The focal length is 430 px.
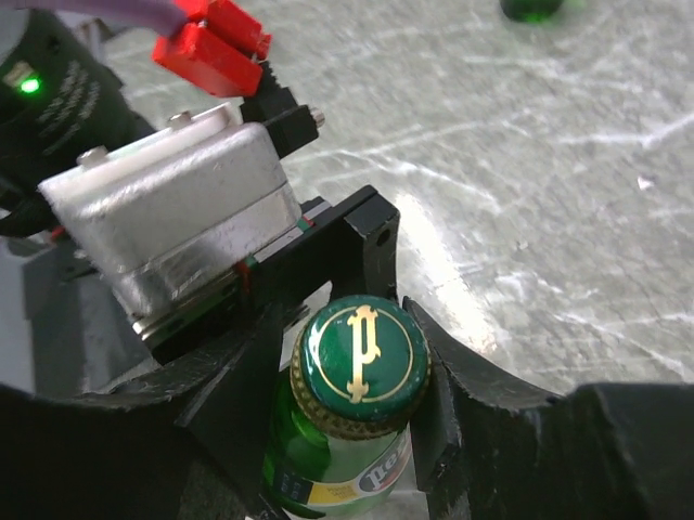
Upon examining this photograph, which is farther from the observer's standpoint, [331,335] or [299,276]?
[299,276]

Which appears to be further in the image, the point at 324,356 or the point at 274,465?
the point at 274,465

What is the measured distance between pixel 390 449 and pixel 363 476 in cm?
1.2

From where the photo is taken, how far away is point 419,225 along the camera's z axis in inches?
14.01

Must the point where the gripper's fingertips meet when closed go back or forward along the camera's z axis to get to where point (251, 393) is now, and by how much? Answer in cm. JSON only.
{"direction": "back", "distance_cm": 4.3}

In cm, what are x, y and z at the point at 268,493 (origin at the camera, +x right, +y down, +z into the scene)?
(-2.7, 7.5, 13.4)

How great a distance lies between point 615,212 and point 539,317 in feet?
0.336

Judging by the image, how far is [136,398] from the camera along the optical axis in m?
0.067

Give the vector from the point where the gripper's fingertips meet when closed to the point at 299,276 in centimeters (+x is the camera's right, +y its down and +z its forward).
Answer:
(-1.5, -1.2, 0.5)

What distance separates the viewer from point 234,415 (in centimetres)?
9.3

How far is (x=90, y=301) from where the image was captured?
1.320 feet

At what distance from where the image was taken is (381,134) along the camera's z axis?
400 millimetres

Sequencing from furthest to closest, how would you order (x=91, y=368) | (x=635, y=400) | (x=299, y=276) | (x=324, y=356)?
(x=91, y=368)
(x=299, y=276)
(x=324, y=356)
(x=635, y=400)

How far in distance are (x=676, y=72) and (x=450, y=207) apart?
22.1 centimetres

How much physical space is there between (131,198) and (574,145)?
360 millimetres

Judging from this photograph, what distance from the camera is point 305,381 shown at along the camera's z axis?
10.2cm

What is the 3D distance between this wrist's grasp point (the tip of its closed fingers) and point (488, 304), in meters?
0.200

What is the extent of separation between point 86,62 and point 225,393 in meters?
0.121

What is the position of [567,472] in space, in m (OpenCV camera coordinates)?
(0.019, 0.019, 0.037)

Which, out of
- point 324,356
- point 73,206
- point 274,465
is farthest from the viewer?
point 274,465

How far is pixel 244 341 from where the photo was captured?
10.4 cm

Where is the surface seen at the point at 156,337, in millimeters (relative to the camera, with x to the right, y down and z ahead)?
(-52, 21, 111)

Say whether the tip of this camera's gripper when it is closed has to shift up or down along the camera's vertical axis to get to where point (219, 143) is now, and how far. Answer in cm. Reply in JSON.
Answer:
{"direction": "up", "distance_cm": 4.2}

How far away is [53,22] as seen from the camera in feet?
0.411

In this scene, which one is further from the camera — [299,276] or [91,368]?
[91,368]

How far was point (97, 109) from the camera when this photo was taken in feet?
0.461
